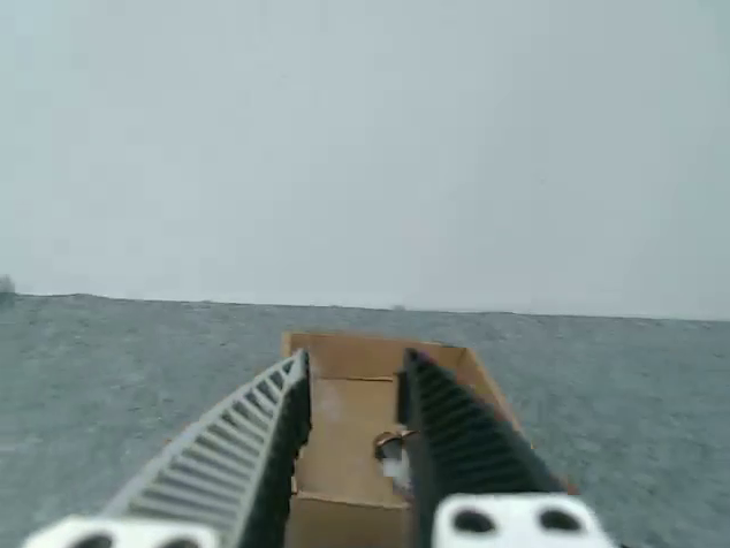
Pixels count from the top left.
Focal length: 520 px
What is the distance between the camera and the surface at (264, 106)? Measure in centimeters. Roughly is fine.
41cm from the camera.
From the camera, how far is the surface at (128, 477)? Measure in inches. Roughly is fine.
It's about 11in away.
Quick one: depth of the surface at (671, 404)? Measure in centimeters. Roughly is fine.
It's about 46cm away.
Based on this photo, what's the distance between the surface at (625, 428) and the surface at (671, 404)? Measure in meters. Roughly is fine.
They're about 0.08m apart.
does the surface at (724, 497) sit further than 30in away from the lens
nope
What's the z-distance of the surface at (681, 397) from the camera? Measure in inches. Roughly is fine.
About 19in.
